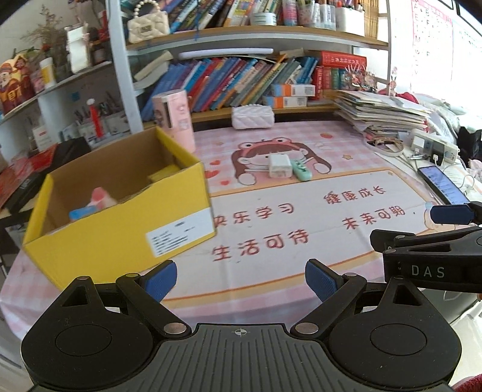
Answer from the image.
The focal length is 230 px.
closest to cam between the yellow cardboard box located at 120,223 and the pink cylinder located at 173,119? The yellow cardboard box
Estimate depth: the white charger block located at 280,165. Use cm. About 41 centimeters
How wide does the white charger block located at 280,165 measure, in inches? About 2 inches
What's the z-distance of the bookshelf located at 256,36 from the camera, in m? About 0.60 meters
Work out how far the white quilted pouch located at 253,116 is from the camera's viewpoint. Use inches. About 24 inches
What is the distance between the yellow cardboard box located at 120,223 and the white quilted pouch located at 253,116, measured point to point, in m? About 0.50 meters
